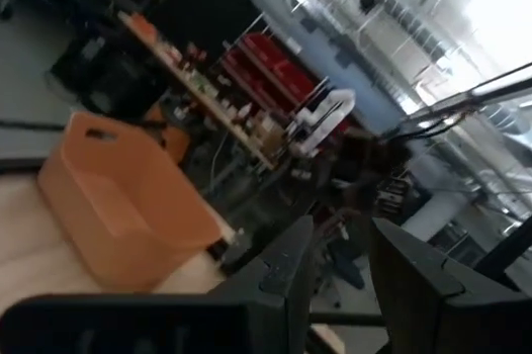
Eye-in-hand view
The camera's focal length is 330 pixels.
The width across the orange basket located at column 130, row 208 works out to 273 mm.
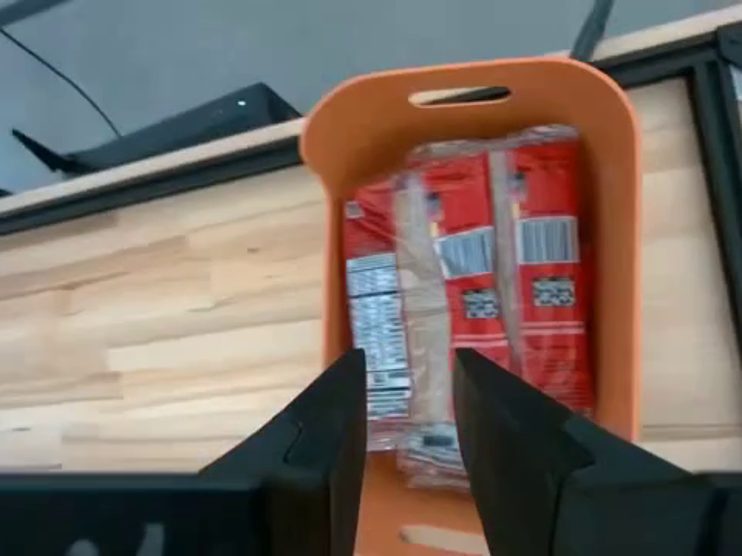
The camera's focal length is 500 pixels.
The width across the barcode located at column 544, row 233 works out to 35 mm.
